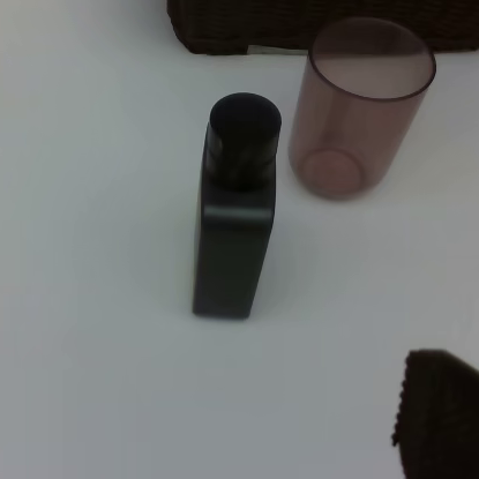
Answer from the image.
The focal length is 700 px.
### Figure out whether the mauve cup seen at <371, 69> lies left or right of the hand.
right

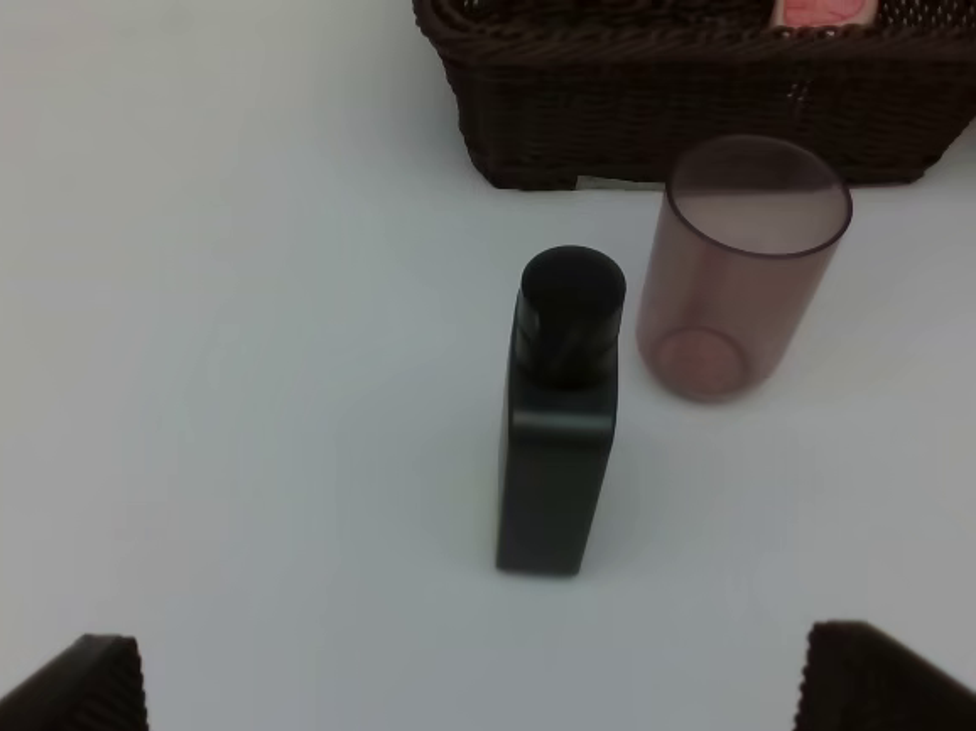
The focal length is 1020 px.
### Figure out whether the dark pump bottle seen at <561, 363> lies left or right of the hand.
right

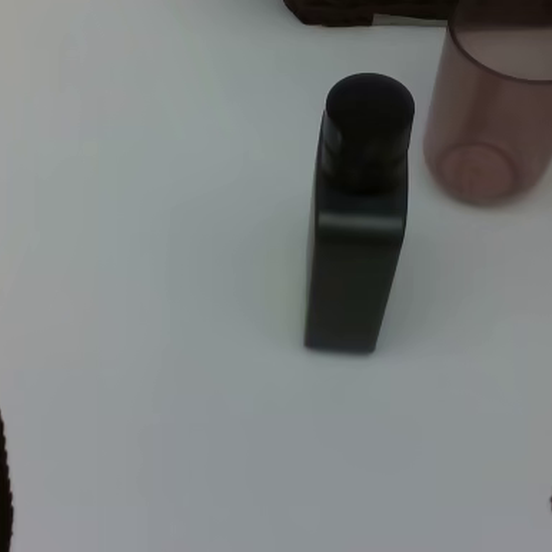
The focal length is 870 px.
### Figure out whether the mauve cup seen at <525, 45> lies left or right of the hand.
right

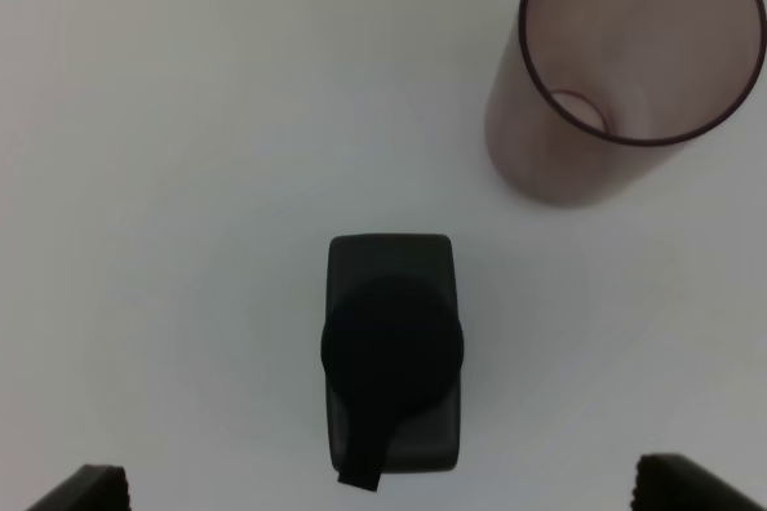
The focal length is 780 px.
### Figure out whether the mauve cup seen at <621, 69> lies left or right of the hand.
right

